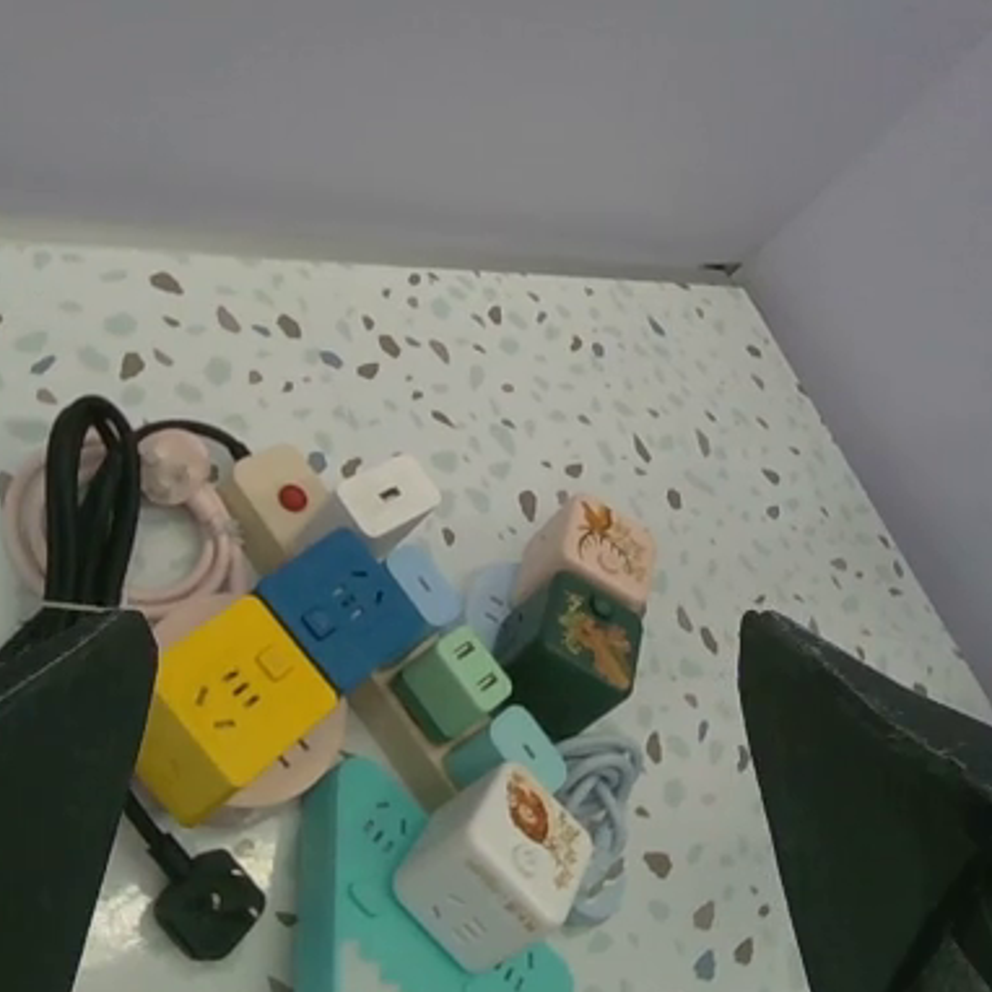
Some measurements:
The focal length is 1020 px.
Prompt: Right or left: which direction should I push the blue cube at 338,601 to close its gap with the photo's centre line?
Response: Right

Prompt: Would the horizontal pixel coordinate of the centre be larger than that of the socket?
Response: Yes

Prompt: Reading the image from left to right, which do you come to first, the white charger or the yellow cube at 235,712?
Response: The yellow cube

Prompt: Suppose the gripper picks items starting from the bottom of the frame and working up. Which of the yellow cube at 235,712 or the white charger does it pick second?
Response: The white charger

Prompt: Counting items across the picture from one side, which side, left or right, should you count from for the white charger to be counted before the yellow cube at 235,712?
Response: Right

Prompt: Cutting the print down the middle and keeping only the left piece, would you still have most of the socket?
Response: Yes

